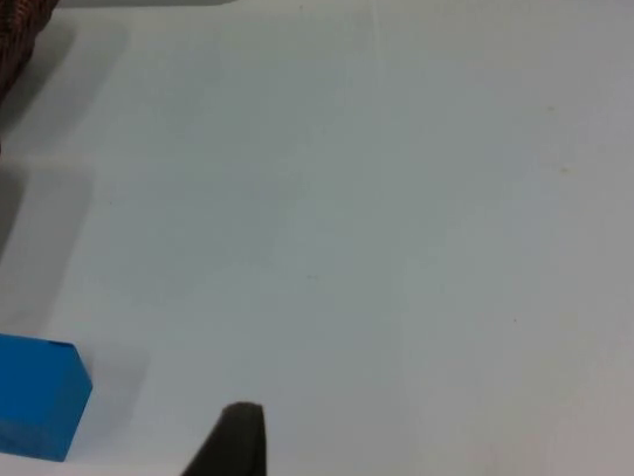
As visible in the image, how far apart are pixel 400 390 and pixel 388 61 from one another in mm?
332

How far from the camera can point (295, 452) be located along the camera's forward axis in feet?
1.33

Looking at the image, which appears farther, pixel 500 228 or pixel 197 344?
pixel 500 228

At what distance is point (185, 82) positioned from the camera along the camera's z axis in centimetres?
63.0

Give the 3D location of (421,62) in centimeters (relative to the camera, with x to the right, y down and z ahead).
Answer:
(9.3, -15.7, 64.7)

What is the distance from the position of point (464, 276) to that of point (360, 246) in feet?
0.24

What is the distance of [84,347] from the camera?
1.477 ft

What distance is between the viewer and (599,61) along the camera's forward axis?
2.122 ft

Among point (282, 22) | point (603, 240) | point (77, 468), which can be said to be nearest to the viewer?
point (77, 468)

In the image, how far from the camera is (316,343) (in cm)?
45.3

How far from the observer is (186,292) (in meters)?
0.48

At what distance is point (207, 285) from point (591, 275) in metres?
0.26

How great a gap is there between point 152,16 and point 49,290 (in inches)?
13.02

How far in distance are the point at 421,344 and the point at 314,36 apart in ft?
1.13

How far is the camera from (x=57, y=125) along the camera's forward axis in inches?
23.30

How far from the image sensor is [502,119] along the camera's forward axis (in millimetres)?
595

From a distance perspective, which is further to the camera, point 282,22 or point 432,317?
point 282,22

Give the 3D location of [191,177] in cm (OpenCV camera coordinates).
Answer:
(-9.8, -4.7, 55.2)

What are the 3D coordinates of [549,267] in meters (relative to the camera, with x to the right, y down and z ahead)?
(0.158, 0.020, 0.493)

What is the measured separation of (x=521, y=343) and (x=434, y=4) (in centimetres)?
39.0

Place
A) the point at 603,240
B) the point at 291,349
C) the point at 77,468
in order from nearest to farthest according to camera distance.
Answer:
the point at 77,468 < the point at 291,349 < the point at 603,240

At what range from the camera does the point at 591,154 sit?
567 mm

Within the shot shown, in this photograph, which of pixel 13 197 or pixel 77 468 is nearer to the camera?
pixel 77 468
